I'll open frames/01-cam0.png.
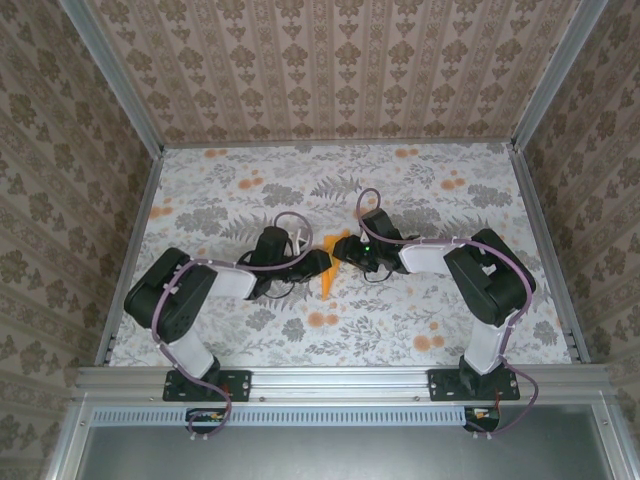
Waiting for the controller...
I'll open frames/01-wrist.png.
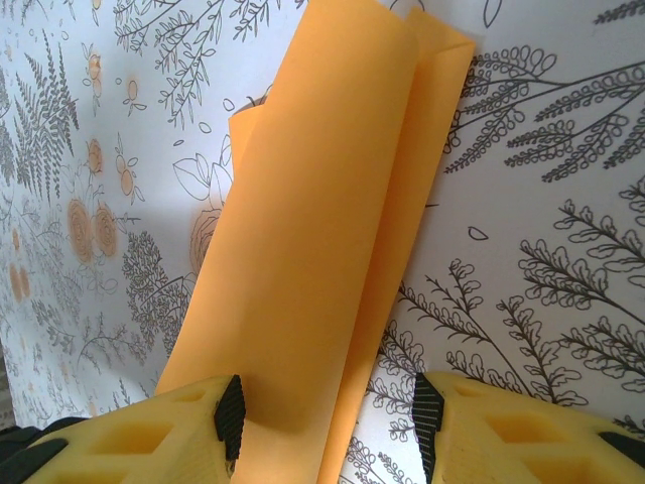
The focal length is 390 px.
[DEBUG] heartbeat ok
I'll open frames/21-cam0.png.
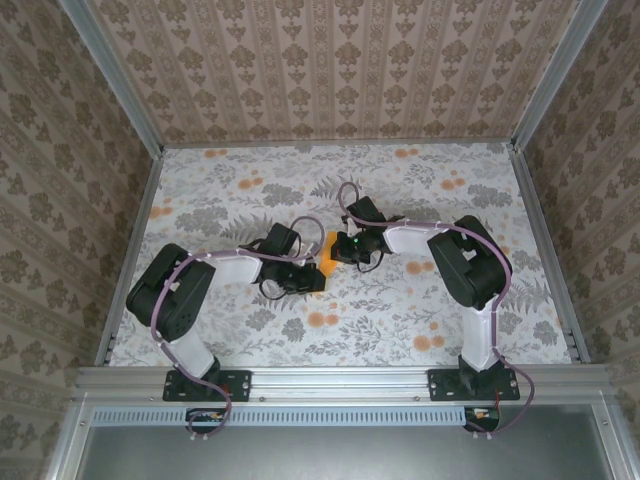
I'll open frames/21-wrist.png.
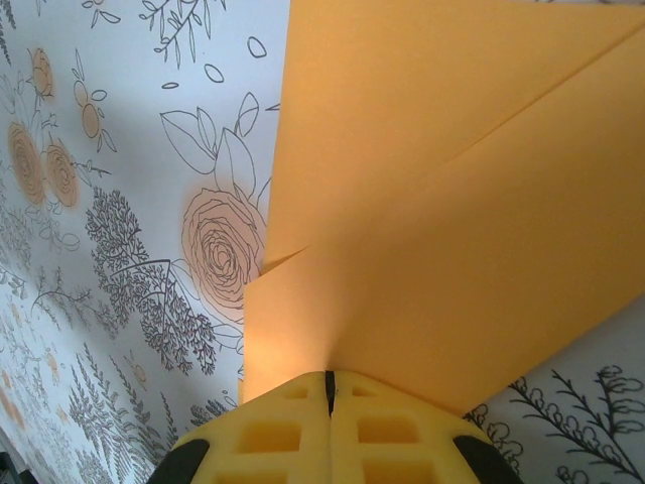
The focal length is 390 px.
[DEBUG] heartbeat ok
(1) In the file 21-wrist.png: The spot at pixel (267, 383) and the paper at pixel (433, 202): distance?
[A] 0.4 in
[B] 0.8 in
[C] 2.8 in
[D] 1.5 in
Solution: [C]
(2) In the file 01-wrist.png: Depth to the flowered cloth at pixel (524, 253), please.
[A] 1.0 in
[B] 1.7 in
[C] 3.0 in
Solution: [C]
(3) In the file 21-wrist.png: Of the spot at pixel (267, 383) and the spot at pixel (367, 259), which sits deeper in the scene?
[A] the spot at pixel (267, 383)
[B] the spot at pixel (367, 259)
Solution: [A]
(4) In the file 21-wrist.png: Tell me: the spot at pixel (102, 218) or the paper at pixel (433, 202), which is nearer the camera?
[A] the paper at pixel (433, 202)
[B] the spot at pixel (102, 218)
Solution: [A]
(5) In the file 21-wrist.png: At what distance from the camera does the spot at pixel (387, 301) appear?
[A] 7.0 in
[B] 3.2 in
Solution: [B]
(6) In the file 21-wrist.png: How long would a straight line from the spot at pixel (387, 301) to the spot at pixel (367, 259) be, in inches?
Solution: 0.4 in
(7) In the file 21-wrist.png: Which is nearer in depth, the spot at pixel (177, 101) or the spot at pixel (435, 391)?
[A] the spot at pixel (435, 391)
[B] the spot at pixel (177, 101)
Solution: [A]
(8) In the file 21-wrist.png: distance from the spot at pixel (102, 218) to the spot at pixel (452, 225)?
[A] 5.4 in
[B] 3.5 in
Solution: [A]
